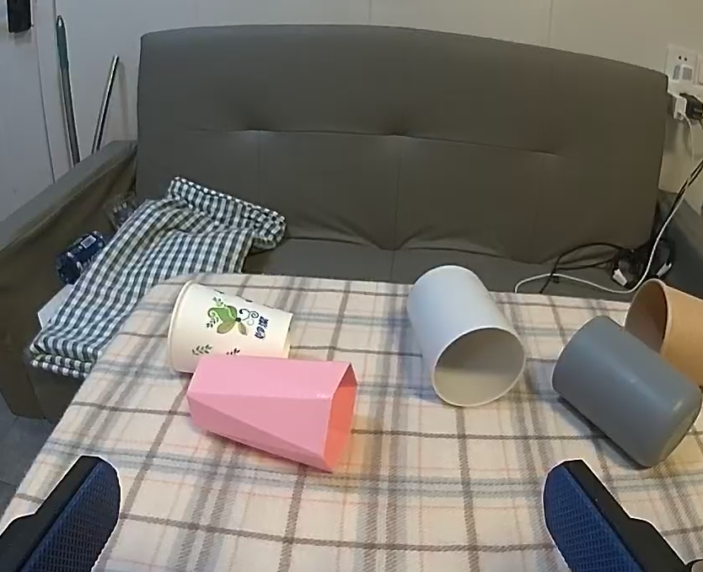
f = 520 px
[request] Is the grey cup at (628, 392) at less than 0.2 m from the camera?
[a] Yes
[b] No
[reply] [b]
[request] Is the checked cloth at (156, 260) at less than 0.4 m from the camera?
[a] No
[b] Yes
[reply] [a]
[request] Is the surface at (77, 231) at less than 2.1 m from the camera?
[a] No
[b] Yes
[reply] [b]
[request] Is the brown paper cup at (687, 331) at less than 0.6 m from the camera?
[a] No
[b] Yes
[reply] [b]
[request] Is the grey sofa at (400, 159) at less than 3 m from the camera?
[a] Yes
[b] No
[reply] [a]
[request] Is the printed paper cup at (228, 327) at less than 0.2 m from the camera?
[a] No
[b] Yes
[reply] [a]
